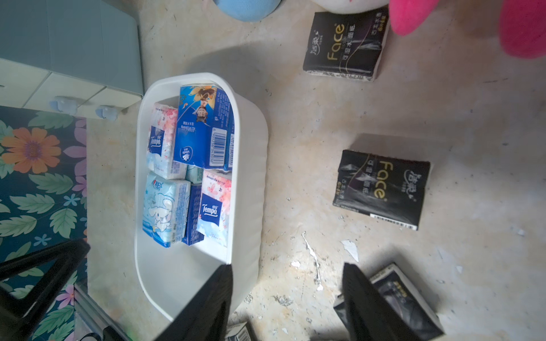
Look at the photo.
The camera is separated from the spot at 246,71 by 23.0 cm.
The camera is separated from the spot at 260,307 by 23.1 cm.
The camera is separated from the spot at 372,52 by 14.6 cm.
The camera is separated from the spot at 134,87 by 32.3 cm.
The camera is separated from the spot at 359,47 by 15.0 cm.
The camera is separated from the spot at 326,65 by 16.3 cm.
